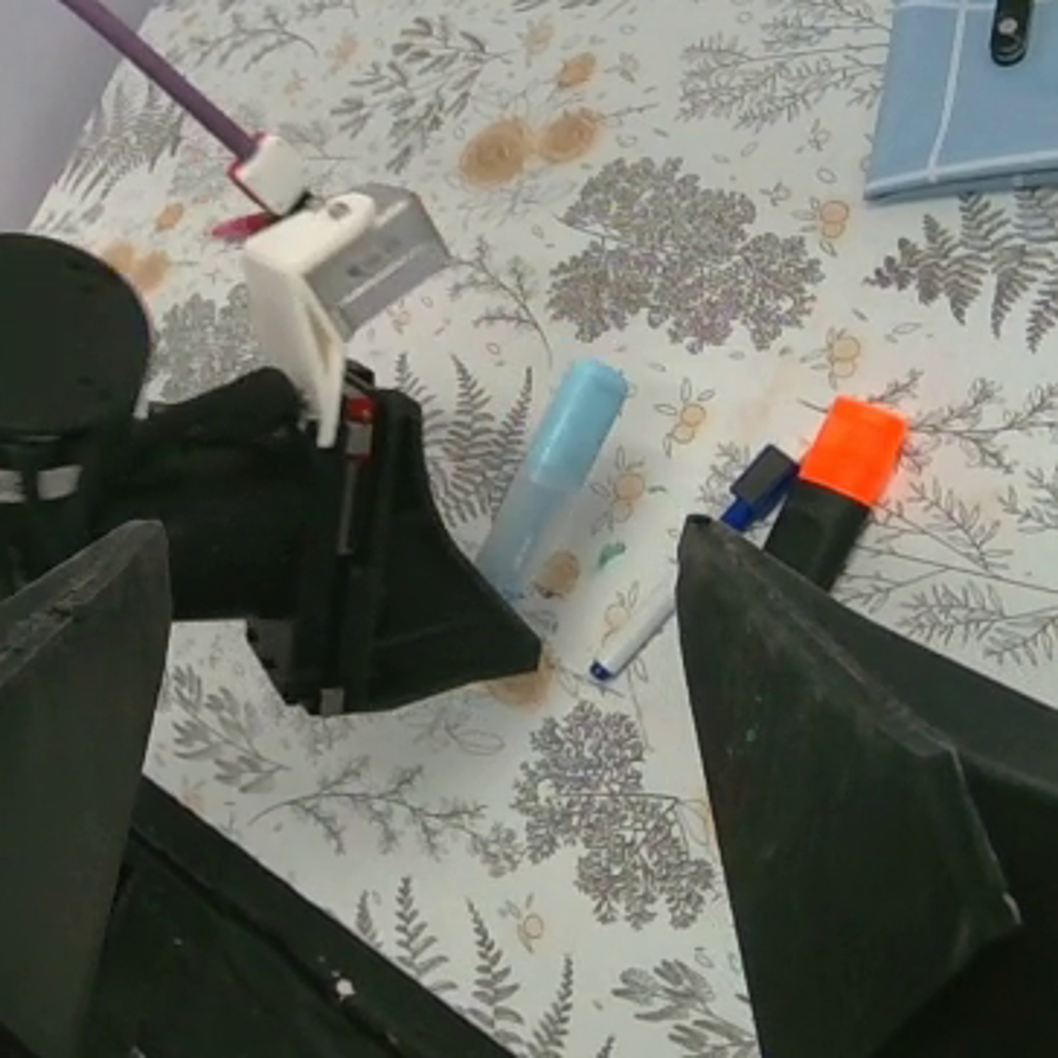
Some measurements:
- Does the bright orange cap seen at (855,449) measure less than 0.5 in in width? Write 1 for yes and 0 for no.
- 0
- In camera-relative terms, what left/right, up/down and forward/back movement carries the light-blue marker seen at (591,396) to the position of the bright orange cap seen at (855,449)? Give it in inches. No need to be exact.
- 3 in to the right / 1 in down / 2 in back.
